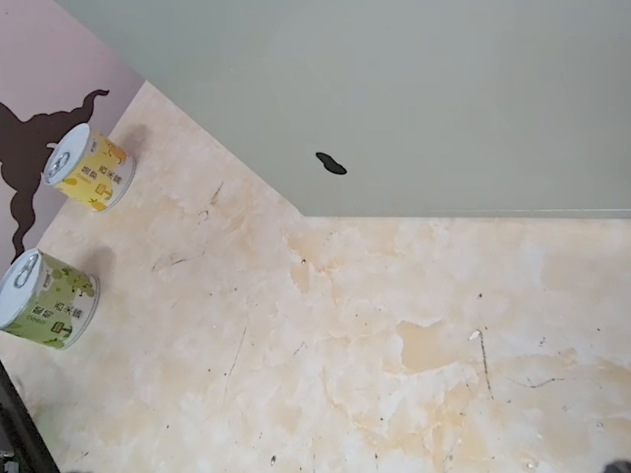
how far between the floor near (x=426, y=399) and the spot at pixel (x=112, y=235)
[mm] 406 mm
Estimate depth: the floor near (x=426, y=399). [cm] 28.6 cm
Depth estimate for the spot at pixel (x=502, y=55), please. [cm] 18.6 cm
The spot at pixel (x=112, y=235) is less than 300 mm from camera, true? no
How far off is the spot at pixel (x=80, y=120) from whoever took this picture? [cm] 73.8 cm
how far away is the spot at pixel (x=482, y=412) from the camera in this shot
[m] 0.265 m
